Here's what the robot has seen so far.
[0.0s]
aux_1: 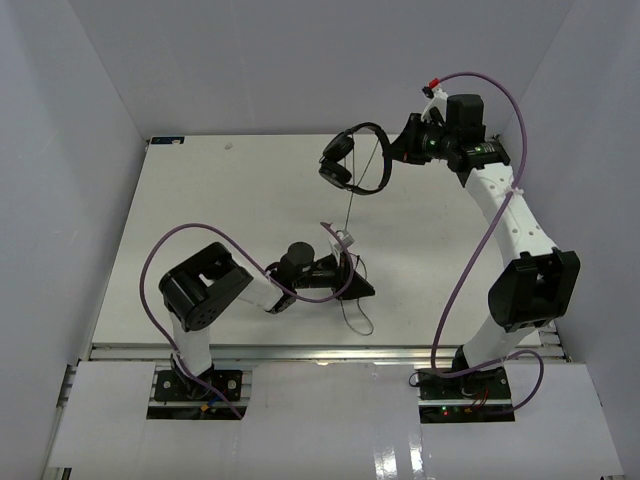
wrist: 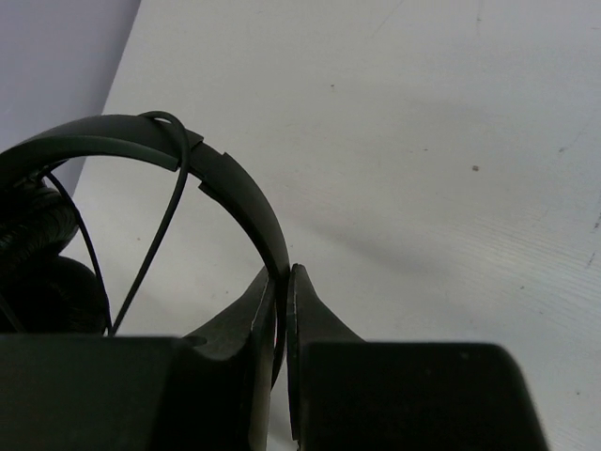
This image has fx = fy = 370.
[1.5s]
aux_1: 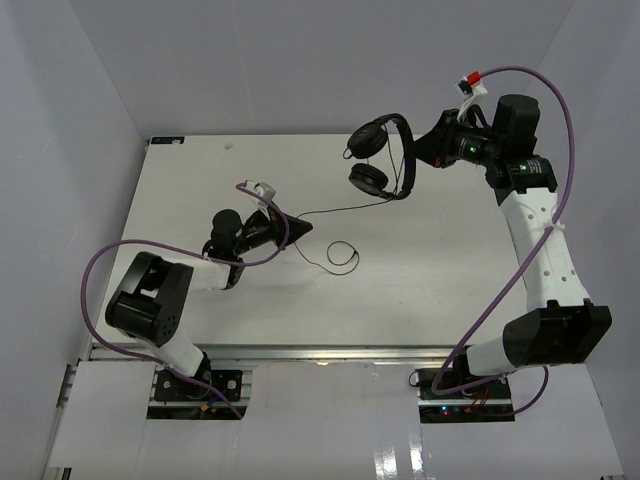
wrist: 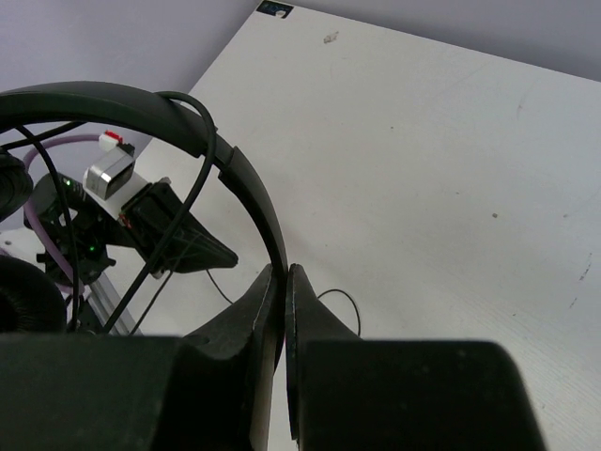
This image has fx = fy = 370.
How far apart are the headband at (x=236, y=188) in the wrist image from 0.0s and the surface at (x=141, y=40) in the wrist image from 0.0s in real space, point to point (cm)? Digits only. 75.3
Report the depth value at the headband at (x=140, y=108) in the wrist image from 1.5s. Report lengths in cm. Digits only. 9.7
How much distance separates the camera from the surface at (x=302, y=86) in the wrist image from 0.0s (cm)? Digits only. 49.7
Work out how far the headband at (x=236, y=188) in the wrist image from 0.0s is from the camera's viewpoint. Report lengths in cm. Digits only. 11.3
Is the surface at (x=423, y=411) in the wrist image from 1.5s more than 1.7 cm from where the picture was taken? Yep
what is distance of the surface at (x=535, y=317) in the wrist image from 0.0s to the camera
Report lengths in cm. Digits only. 33.1
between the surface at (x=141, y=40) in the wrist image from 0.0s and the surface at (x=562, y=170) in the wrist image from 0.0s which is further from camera surface at (x=141, y=40) in the wrist image from 0.0s
